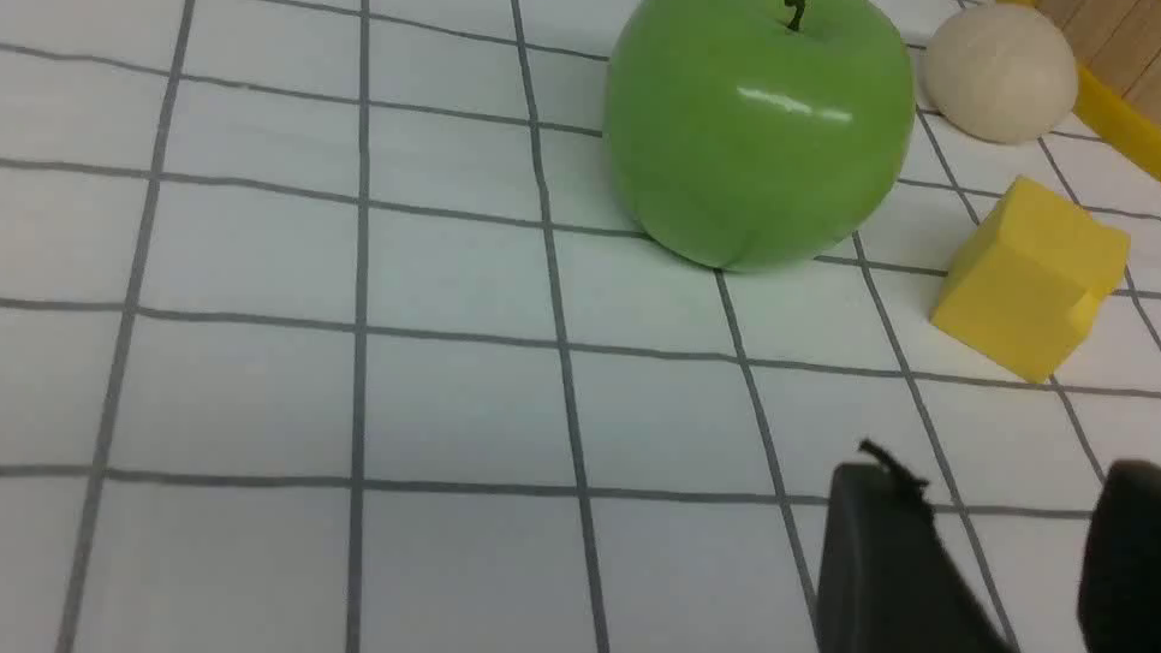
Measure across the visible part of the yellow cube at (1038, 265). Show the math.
Physical size ≈ 4.7 cm
Opposite edges: (986, 355), (1074, 205)
Size in pixels = √((1074 - 986)² + (355 - 205)²) = 174 px
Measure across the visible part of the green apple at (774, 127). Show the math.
Physical size ≈ 7.5 cm
Opposite edges: (615, 48), (890, 185)
Size in pixels = √((890 - 615)² + (185 - 48)²) = 307 px
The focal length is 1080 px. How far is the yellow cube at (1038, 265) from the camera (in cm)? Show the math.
Depth = focal length × physical size / size in pixels = 1080 × 4.7 / 174 = 29.2 cm
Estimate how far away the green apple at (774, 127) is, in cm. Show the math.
Depth = focal length × physical size / size in pixels = 1080 × 7.5 / 307 = 26.4 cm
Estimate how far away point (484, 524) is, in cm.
22.1
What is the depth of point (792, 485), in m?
0.251
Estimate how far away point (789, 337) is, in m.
0.284
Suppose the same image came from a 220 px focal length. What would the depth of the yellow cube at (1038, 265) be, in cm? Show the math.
Depth = focal length × physical size / size in pixels = 220 × 4.7 / 174 = 5.9 cm
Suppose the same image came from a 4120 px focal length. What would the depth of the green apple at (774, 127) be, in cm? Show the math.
Depth = focal length × physical size / size in pixels = 4120 × 7.5 / 307 = 100.7 cm
